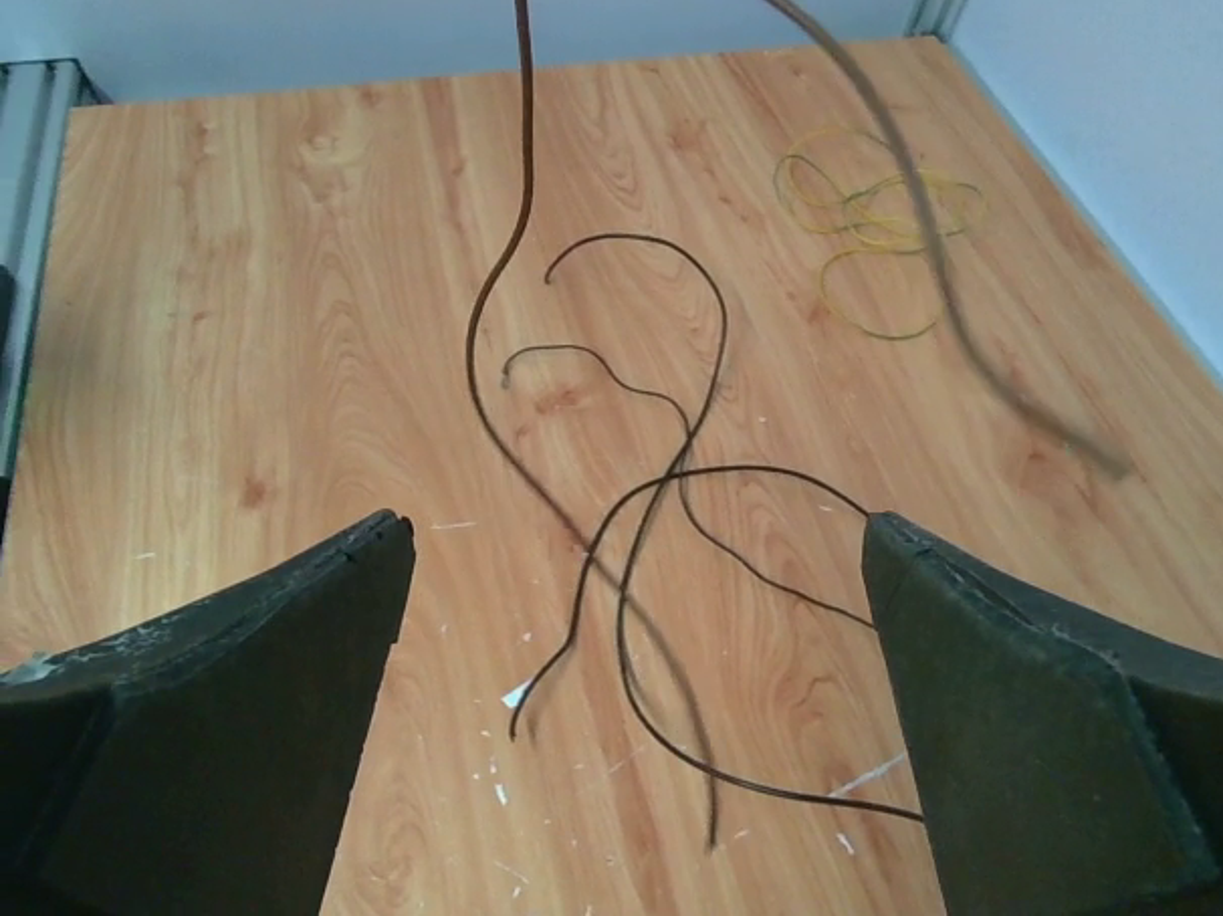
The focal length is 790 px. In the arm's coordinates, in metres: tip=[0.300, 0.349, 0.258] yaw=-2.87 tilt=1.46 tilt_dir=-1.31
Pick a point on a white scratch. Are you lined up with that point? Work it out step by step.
White scratch: pixel (876, 773)
Spot straight below the gripper: (565, 774)
Gap right in the picture ≈ 0.143 m
Gap up in the picture ≈ 0.003 m
Picture right, in the arm's axes = (cos(yaw), sin(yaw)) = (cos(-2.87), sin(-2.87)) = (-0.963, -0.268)
Picture up, in the arm's axes = (-sin(yaw), cos(yaw)) = (0.268, -0.963)
Move = gap right × picture right + gap up × picture up = 0.143 × (-0.963, -0.268) + 0.003 × (0.268, -0.963) = (-0.137, -0.041) m
New position = tip + move = (0.300, 0.349) + (-0.137, -0.041) = (0.163, 0.308) m
Distance to move = √((-0.137)² + (-0.041)²) = 0.143 m
Lined up (within 0.02 m)? 0.143 ≥ 0.02, so no
